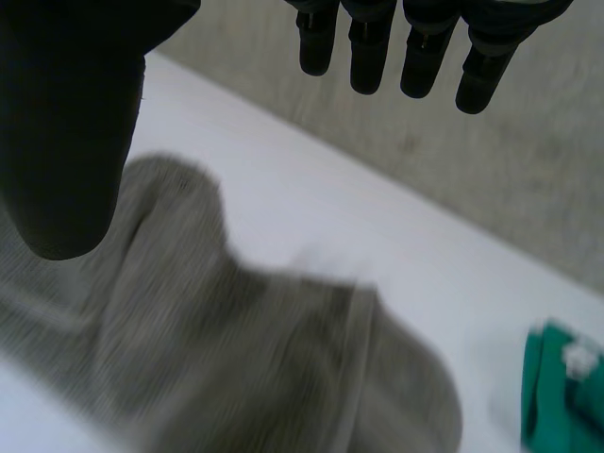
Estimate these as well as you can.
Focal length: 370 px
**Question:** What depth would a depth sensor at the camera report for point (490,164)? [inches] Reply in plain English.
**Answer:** From the viewpoint of this photo, point (490,164) is 23.3 in away.

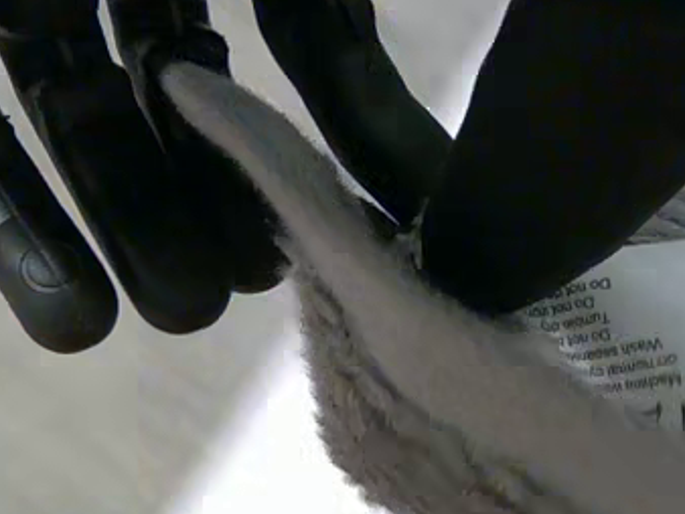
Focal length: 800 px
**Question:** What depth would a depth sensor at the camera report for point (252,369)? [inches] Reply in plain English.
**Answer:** From the viewpoint of this photo, point (252,369) is 21.4 in away.

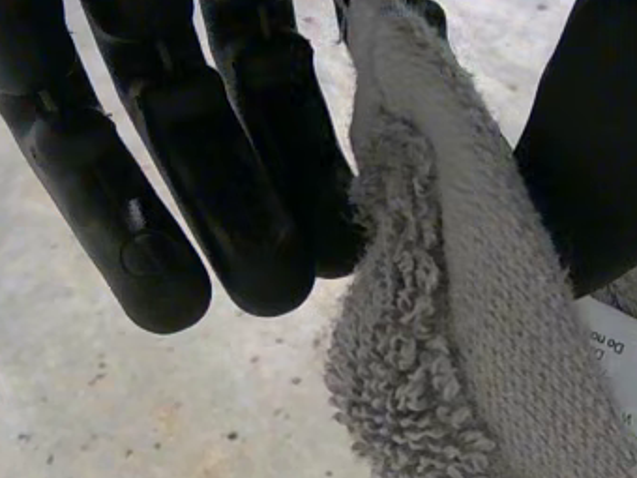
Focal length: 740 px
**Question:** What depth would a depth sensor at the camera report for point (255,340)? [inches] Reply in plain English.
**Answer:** From the viewpoint of this photo, point (255,340) is 24.4 in away.

